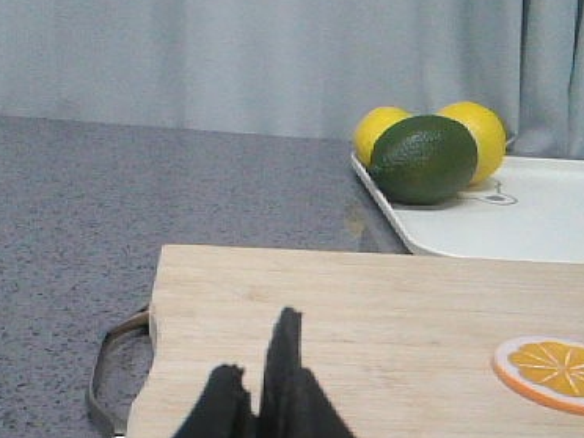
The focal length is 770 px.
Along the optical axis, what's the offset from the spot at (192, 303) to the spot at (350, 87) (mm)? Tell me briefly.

The extra depth of the spot at (350, 87) over the spot at (192, 303) is 424 millimetres.

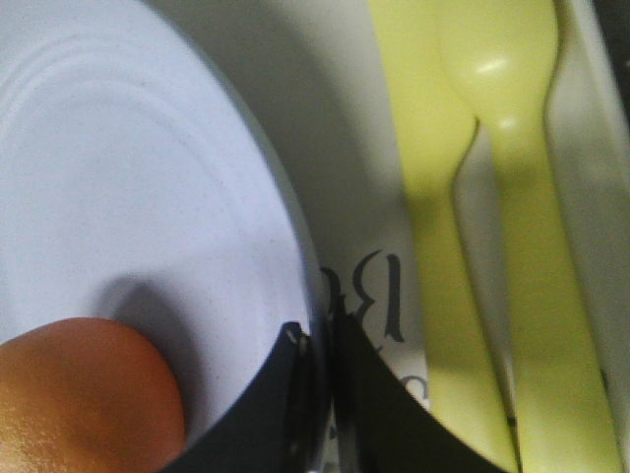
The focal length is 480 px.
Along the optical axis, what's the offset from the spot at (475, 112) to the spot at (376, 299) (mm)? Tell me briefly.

The extra depth of the spot at (376, 299) over the spot at (475, 112) is 25 millimetres.

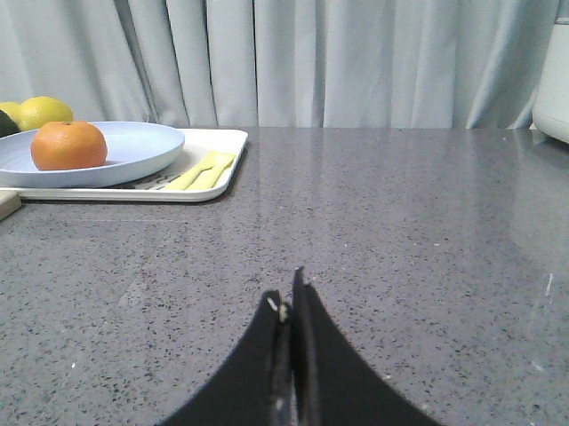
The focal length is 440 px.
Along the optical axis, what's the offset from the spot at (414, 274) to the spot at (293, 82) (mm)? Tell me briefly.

The extra depth of the spot at (293, 82) over the spot at (414, 274) is 421 millimetres.

